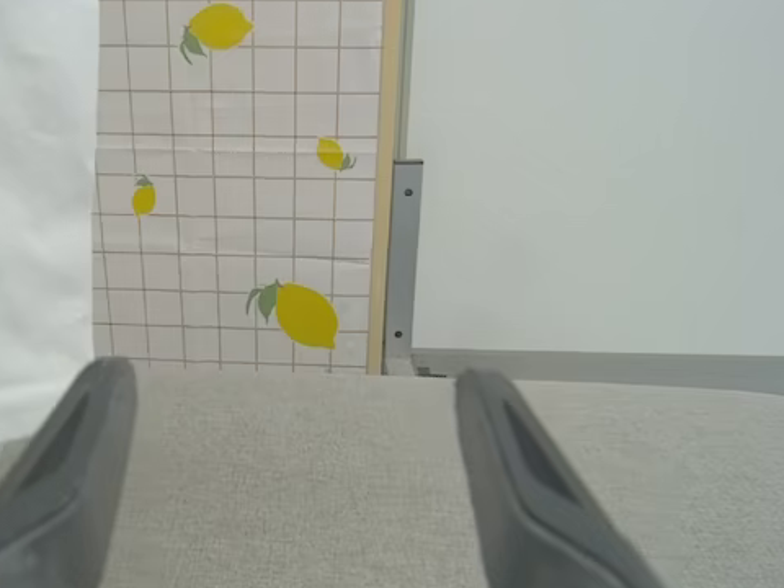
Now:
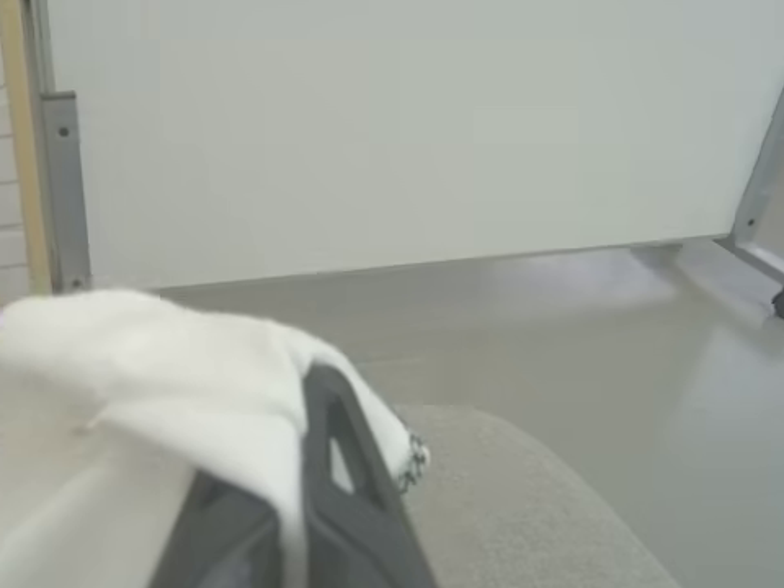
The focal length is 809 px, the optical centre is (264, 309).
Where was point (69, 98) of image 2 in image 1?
[417, 164]
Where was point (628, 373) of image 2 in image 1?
out of view
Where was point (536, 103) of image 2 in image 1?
out of view
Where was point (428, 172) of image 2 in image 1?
[765, 258]
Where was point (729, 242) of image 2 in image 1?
out of view
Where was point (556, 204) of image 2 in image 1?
out of view
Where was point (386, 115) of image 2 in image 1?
[721, 196]
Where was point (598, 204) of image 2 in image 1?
out of view
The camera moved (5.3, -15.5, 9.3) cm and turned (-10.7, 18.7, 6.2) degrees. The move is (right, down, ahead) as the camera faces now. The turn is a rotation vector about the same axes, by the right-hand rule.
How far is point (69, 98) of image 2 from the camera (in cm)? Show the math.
In image 1: (417, 164)
Lens distortion: small
Without the rotation = (417, 164) rotated by (10.7, -18.7, -6.2) degrees = (125, -1)
Parallax in y = -1 − 98 = -99 px
Pixels from centre = -1 − 309 = -310 px
Depth = (focal length × move down − pixels from centre × move ahead) / parallax = (809 × (-15.5) − (-310) × 9.3) / (-99) = (-12539.5 − (-2883)) / (-99) = -9656.5 / (-99) = 97.5 cm
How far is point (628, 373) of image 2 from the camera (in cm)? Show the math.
In image 1: out of view, so can't triangulate
Depth ≈ 123.4 cm
